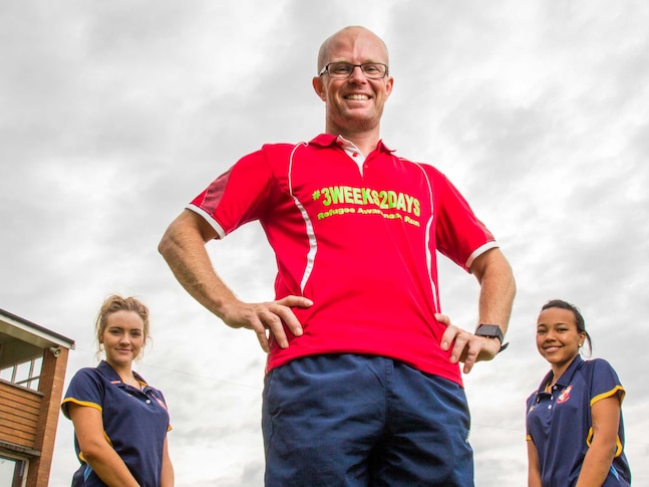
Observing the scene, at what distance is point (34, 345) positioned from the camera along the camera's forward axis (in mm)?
17341

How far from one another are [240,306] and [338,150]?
0.86 meters

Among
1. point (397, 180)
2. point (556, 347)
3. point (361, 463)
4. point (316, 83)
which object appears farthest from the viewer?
point (556, 347)

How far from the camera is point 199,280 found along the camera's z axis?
2458 millimetres

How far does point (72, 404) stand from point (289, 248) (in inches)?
85.3

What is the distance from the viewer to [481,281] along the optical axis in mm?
2818

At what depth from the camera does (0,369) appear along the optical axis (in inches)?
698

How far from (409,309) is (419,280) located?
163 millimetres

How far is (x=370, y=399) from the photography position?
2125 mm

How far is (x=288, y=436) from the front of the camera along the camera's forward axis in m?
2.11

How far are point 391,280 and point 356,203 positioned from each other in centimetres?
34

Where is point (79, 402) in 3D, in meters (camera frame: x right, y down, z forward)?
(-1.40, 0.91, 4.01)

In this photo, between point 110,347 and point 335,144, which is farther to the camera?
point 110,347

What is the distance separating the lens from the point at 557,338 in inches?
174

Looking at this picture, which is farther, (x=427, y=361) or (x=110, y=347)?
(x=110, y=347)

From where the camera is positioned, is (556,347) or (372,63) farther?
(556,347)

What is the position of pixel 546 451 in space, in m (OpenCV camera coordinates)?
(1.34, 1.26, 4.14)

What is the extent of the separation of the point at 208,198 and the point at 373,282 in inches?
29.3

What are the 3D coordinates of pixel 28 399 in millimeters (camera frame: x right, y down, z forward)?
(-6686, 3516, 15877)

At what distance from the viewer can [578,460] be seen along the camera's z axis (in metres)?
3.87

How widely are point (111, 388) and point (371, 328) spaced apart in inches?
98.7

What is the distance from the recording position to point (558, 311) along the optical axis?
455 cm

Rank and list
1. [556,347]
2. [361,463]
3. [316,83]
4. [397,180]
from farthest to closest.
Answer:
[556,347] → [316,83] → [397,180] → [361,463]
